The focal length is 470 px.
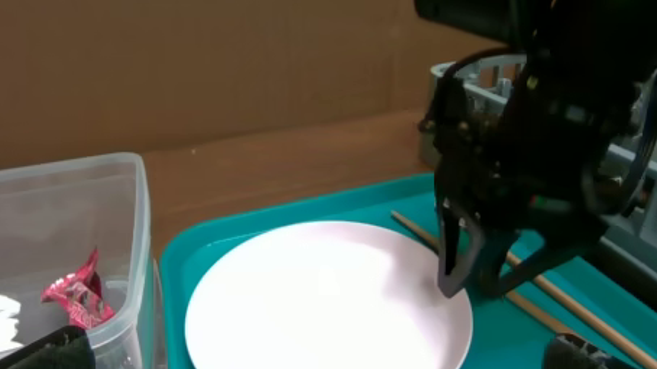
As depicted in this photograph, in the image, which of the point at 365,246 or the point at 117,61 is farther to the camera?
the point at 117,61

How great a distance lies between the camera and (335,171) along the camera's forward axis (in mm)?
524

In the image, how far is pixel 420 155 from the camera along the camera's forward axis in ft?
1.80

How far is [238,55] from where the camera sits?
56.8 centimetres

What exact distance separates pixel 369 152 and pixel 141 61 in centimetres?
28.6

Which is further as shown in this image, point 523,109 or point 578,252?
point 578,252

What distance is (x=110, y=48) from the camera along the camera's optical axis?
0.52 metres

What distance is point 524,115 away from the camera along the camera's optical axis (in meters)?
0.24

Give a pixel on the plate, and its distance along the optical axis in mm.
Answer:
[326, 323], 316 mm

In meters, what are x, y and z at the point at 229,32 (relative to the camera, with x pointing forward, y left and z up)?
(0.553, 0.117, 0.179)

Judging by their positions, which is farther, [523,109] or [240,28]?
[240,28]

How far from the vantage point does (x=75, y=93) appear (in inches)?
20.90

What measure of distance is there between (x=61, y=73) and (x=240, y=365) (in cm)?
41.2

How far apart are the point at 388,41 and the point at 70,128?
410mm

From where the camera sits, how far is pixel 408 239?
1.193 feet

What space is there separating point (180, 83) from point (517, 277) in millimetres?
438

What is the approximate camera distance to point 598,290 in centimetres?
33.4

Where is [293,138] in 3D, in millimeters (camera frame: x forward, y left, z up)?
(606, 46, 59)
